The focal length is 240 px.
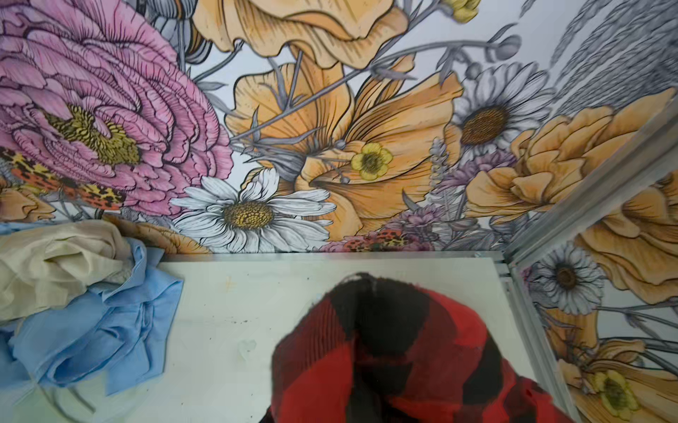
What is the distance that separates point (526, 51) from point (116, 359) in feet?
2.38

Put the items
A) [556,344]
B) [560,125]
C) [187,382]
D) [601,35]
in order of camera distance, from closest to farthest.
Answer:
[601,35] < [560,125] < [187,382] < [556,344]

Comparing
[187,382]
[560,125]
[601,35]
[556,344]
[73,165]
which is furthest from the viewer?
[556,344]

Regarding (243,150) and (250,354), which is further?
(250,354)

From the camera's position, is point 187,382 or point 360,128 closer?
point 360,128

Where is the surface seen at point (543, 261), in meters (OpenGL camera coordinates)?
(0.431, -0.074, -0.483)

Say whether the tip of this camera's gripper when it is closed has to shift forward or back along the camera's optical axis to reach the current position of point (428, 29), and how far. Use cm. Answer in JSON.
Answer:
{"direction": "forward", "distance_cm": 12.3}

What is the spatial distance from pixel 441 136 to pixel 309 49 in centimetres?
18.9

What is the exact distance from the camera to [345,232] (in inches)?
19.58

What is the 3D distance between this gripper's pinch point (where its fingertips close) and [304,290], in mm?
421

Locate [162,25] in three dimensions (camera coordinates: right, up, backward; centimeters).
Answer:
(-15.7, 17.2, -22.0)

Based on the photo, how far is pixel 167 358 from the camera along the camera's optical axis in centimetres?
44.6

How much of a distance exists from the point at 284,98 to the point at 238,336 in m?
0.41

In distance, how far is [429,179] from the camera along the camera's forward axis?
0.37 meters

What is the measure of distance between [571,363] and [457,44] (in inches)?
21.31

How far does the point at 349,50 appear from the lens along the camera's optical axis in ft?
0.76

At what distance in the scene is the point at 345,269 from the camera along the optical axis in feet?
1.72

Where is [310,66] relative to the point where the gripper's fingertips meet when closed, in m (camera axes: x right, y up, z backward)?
(-0.022, 0.202, -0.151)

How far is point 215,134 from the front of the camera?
0.31m

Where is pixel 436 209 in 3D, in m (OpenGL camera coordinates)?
(0.190, 0.023, -0.432)

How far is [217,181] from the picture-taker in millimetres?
382

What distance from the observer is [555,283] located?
454 millimetres

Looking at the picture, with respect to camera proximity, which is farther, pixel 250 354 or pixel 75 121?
pixel 250 354

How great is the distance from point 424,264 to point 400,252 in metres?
0.06

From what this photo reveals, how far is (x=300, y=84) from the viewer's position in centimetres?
26.0

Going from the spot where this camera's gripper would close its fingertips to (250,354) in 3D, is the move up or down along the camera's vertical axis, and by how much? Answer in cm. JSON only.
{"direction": "down", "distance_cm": 18.0}

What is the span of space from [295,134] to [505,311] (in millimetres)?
495
